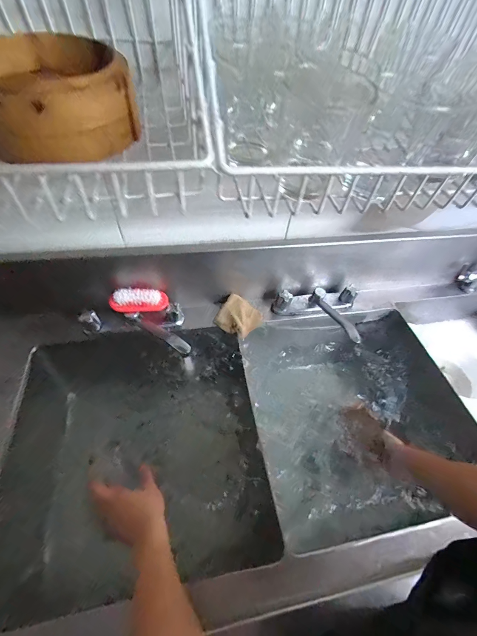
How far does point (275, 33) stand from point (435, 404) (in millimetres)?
862

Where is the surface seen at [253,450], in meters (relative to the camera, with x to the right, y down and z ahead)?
(0.032, 0.285, 0.614)

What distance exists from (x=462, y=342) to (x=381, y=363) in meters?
0.446

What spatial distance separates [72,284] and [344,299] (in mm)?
763

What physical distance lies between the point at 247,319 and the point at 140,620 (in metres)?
0.597

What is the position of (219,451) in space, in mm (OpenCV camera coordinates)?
(-40, 286, 610)

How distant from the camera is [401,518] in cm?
57.0

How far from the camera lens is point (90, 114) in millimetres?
276

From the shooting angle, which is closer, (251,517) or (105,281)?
(251,517)

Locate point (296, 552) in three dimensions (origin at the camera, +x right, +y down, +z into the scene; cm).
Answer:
(10.4, 42.3, 51.6)

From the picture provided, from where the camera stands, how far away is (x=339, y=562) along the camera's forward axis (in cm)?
48.5

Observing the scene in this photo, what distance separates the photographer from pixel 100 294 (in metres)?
0.743

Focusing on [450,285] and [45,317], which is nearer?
[45,317]

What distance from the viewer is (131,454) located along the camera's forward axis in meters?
0.569

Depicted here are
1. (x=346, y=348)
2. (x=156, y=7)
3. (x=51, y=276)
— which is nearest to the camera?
(x=156, y=7)

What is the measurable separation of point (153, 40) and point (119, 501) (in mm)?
740

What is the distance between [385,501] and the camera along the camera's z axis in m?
0.591

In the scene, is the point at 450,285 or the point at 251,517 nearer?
the point at 251,517

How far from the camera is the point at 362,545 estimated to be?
0.502 m

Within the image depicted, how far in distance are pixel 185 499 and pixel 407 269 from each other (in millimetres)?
858

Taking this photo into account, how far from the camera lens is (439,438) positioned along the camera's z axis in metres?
0.700

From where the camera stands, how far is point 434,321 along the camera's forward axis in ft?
3.525

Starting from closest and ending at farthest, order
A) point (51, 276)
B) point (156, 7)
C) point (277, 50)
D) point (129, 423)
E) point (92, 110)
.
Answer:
point (92, 110) < point (156, 7) < point (277, 50) < point (129, 423) < point (51, 276)
